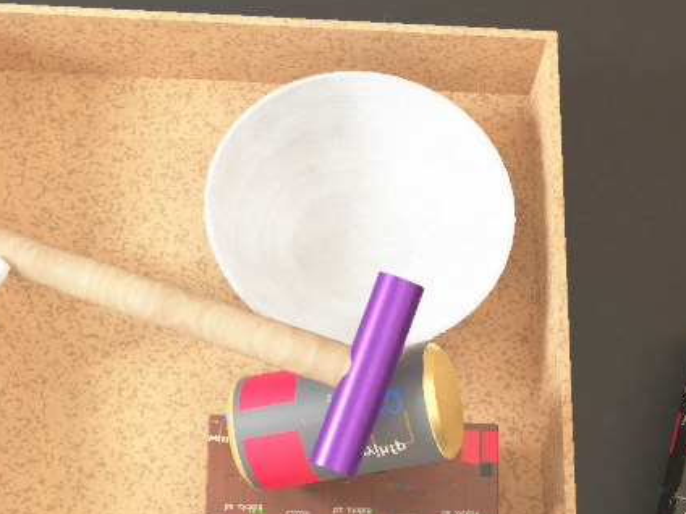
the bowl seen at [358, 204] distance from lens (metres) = 1.31
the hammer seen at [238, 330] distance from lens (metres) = 1.12
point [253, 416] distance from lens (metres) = 1.13
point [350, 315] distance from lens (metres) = 1.27
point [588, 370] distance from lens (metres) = 1.28
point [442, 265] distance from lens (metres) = 1.29
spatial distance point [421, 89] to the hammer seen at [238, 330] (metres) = 0.24
